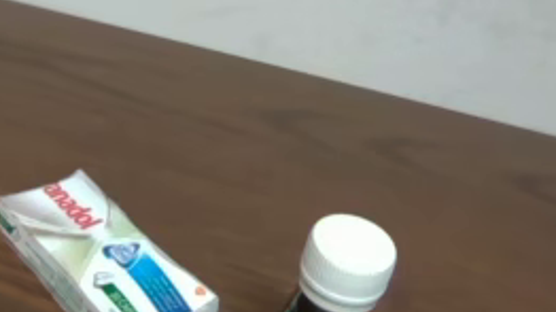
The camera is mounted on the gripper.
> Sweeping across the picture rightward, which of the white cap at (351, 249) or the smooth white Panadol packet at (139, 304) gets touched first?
the smooth white Panadol packet
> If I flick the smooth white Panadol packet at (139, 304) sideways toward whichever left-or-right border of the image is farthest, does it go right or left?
right
